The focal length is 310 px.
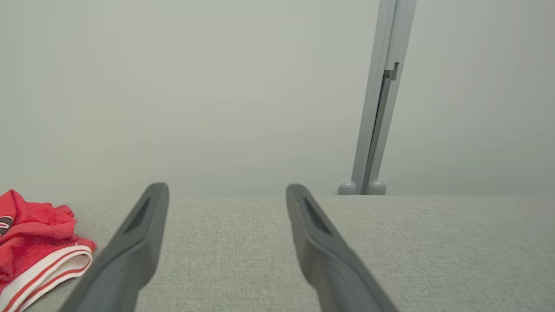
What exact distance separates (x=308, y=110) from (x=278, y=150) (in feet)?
0.346

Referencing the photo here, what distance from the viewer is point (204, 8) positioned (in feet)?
1.838

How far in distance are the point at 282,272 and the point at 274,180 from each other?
0.440m

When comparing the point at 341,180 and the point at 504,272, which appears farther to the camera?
the point at 341,180

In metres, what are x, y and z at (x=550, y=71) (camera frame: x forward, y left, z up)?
(0.670, -0.542, 0.168)

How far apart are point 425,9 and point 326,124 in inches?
10.64

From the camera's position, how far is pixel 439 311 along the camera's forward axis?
23.8 cm

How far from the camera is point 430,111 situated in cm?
68.1

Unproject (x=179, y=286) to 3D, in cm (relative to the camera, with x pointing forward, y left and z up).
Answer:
(24.3, 8.1, -10.9)

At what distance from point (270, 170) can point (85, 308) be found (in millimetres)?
639

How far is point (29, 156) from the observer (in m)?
0.626

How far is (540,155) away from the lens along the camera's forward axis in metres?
0.743

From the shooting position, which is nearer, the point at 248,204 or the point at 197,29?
the point at 248,204

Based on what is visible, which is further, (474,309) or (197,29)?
(197,29)

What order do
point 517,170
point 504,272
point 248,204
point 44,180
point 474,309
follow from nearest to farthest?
point 474,309 → point 504,272 → point 248,204 → point 44,180 → point 517,170

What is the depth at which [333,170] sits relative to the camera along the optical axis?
0.709 m

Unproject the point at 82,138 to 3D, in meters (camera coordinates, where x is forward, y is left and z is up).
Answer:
(0.622, 0.424, 0.040)

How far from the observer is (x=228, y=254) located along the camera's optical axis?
28.5 centimetres

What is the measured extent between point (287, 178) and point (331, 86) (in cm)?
21.7

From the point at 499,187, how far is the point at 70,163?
3.239 ft

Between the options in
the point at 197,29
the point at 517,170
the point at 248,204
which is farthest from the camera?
the point at 517,170

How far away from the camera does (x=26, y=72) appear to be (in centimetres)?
56.0

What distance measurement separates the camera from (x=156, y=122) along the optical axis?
62.8 centimetres
